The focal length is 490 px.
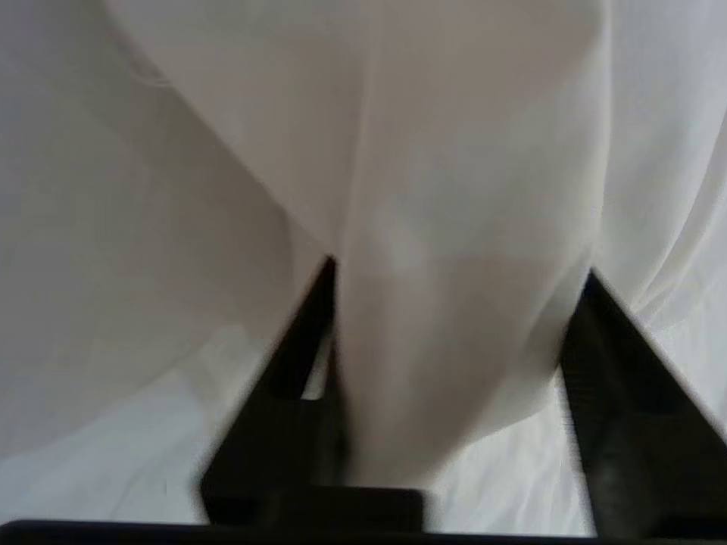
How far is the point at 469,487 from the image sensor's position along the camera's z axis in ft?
0.662

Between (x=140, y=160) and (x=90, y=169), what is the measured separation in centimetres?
1.1

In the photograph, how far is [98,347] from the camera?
0.379 feet

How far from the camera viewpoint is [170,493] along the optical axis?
0.130 metres

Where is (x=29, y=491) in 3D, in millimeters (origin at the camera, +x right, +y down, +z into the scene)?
(-73, 48, 114)

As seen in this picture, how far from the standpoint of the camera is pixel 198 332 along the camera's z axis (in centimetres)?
12.9

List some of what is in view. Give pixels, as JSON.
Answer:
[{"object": "duvet", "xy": [453, 189]}]

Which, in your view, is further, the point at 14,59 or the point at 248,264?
the point at 248,264

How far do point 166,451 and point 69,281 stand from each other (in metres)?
0.048

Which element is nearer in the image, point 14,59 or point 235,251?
point 14,59

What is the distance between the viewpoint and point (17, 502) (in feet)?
0.371

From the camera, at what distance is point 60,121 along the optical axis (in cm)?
10.9

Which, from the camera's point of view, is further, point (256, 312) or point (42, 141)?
point (256, 312)

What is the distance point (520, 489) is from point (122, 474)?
17.2 centimetres

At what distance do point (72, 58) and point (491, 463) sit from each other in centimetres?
20.0

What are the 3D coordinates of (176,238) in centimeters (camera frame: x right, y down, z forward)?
(-4.5, -0.8, 12.5)

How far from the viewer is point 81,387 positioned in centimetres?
11.5

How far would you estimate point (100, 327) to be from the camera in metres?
0.115
